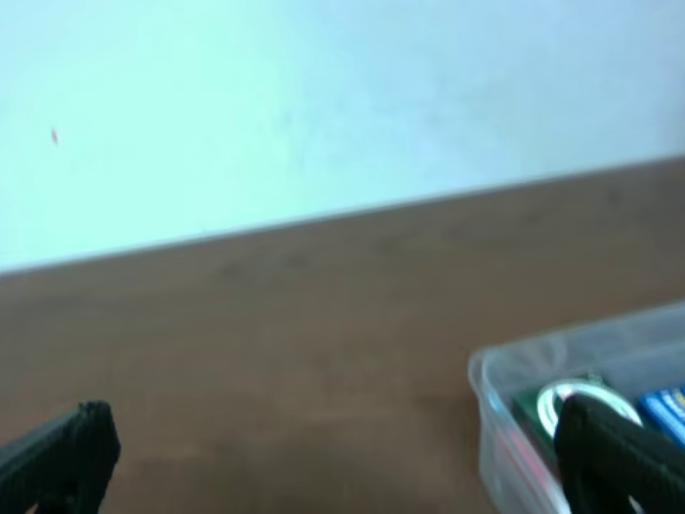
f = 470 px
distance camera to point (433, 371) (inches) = 16.0
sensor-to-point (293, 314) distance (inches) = 19.1
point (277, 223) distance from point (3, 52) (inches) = 14.2
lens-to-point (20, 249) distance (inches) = 23.3
